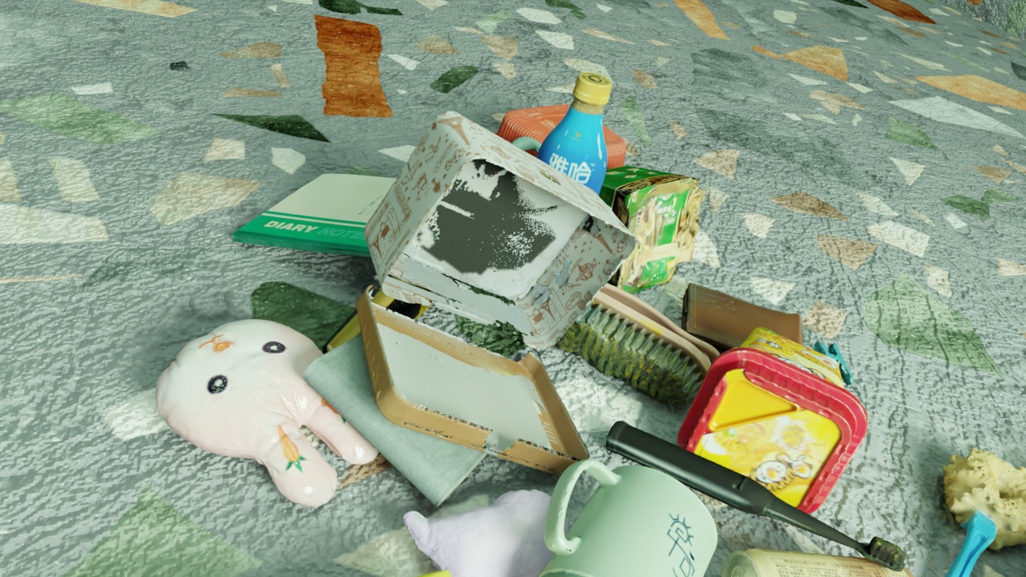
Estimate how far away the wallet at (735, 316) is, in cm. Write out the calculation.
Opposite edges: (682, 305), (803, 342)
Physical size across the line of sight ≈ 12.4 cm
Size in the image = √((803 − 682)² + (342 − 305)²) = 127 px
Focal length ≈ 740 px
Depth = focal length × physical size / size in the image = 740 × 12.4 / 127 = 72.3 cm
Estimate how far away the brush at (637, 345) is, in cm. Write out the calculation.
Opposite edges: (582, 313), (701, 383)
Physical size across the line of sight ≈ 12.2 cm
Size in the image = √((701 − 582)² + (383 − 313)²) = 138 px
Depth = focal length × physical size / size in the image = 740 × 12.2 / 138 = 65.4 cm
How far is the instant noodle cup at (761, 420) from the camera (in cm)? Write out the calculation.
Opposite edges: (708, 369), (857, 447)
Physical size across the line of sight ≈ 13.4 cm
Size in the image = √((857 − 708)² + (447 − 369)²) = 168 px
Depth = focal length × physical size / size in the image = 740 × 13.4 / 168 = 59.0 cm
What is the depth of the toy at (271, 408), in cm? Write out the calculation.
Opposite edges: (181, 349), (373, 460)
Physical size across the line of sight ≈ 15.8 cm
Size in the image = √((373 − 181)² + (460 − 349)²) = 222 px
Depth = focal length × physical size / size in the image = 740 × 15.8 / 222 = 52.7 cm
